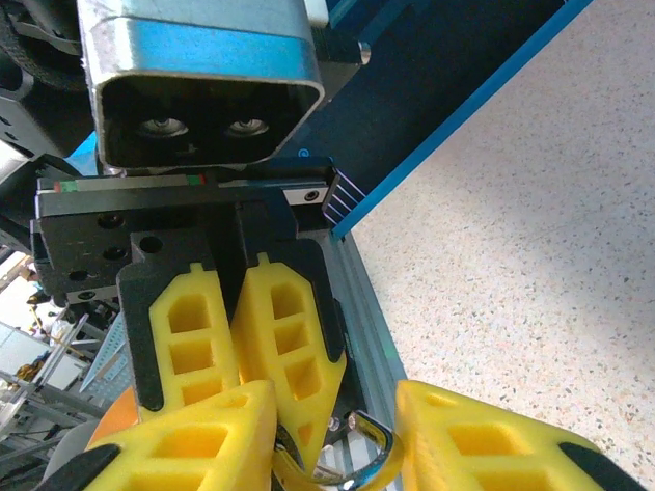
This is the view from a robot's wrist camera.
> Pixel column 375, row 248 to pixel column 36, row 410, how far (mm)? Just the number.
3368
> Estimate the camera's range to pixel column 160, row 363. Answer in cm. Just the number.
10.2
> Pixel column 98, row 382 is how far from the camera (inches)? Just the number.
34.0
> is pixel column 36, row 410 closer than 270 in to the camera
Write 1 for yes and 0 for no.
1
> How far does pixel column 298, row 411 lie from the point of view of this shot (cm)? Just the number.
11.3
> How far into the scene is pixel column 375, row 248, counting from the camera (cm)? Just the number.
58.0
